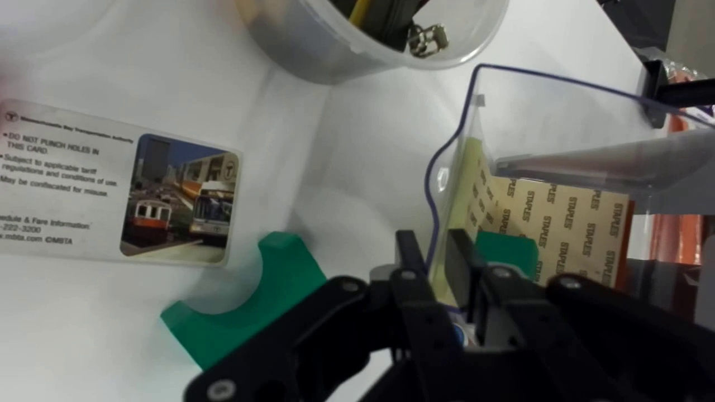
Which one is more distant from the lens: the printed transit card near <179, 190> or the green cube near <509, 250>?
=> the green cube
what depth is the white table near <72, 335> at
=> 156 millimetres
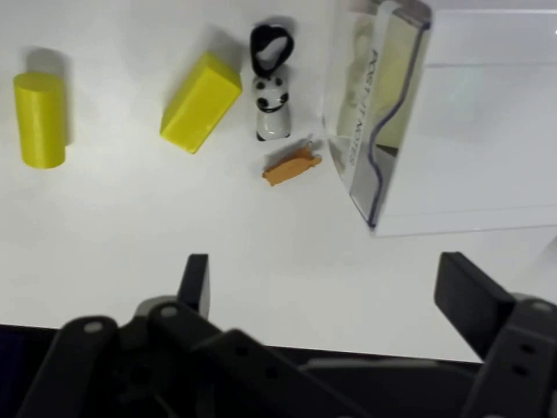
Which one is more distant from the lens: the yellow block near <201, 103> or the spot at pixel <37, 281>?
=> the spot at pixel <37, 281>
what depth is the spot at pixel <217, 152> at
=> 346 millimetres
